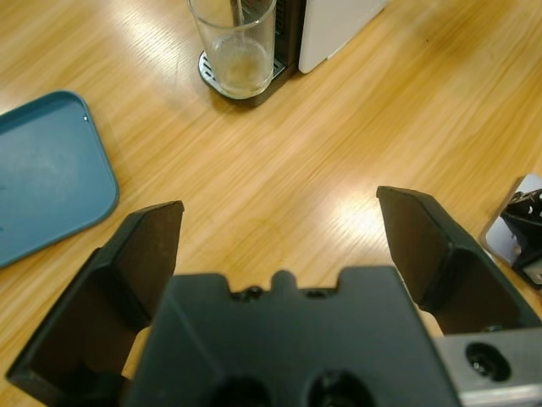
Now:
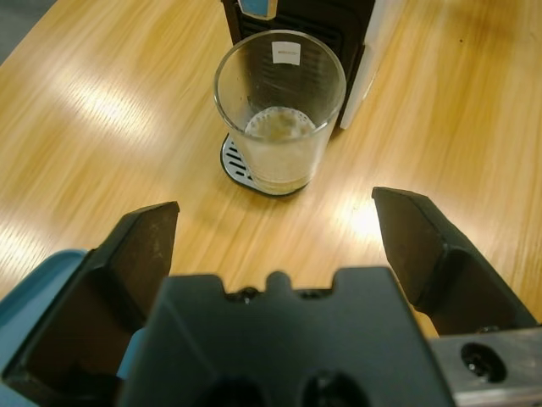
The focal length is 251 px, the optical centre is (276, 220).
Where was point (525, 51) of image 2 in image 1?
[477, 64]
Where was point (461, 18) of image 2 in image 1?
[435, 24]
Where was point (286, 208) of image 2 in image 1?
[239, 116]
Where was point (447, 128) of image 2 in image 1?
[383, 100]
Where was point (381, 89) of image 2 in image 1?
[346, 56]
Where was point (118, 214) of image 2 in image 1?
[113, 81]
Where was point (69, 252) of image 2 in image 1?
[69, 92]
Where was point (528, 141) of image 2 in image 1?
[443, 129]
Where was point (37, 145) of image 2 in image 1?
[73, 17]
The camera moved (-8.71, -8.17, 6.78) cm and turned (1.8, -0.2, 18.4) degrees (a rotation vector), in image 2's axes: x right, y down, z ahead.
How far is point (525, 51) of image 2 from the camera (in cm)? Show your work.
Same point in image 1: (477, 64)
Lens distortion: too large to triangulate
Depth by eye ≈ 26.5 cm
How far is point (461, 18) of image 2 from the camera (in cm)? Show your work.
Same point in image 1: (435, 24)
Lens distortion: too large to triangulate
Depth by eye ≈ 27.9 cm
